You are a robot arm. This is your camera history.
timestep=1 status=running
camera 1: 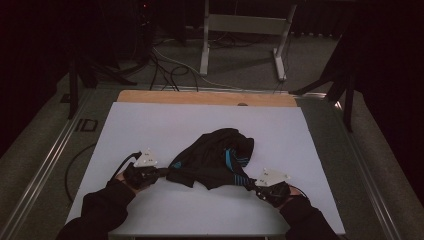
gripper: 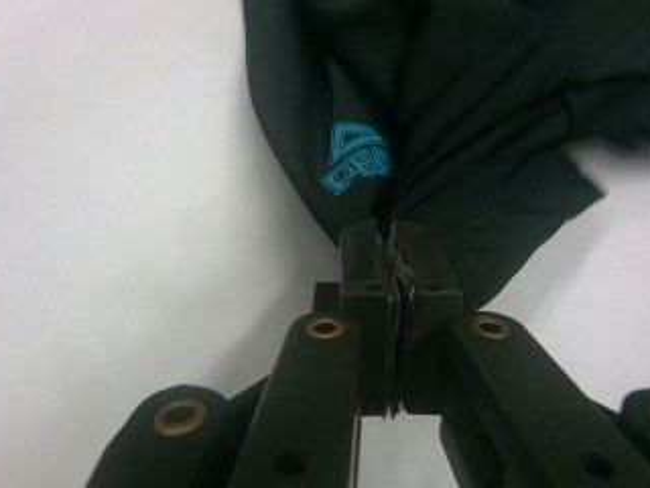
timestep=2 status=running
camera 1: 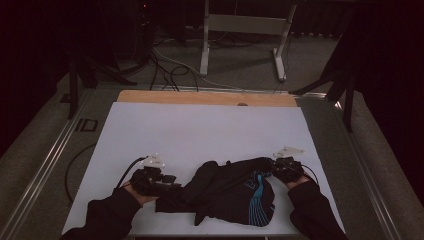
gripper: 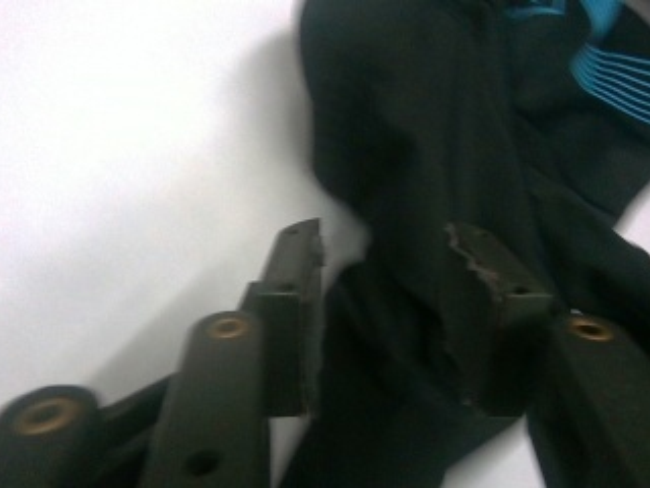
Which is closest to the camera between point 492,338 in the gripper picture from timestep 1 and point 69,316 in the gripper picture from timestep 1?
point 492,338 in the gripper picture from timestep 1
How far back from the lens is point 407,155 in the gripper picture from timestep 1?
approximately 5.7 in
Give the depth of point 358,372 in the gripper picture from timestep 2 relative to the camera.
approximately 6.2 in
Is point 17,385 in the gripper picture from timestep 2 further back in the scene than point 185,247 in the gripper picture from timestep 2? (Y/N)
N
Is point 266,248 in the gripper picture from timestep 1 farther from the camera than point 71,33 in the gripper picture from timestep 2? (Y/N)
N
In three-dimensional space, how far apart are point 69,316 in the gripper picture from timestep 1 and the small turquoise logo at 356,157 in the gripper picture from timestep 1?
approximately 4.1 in
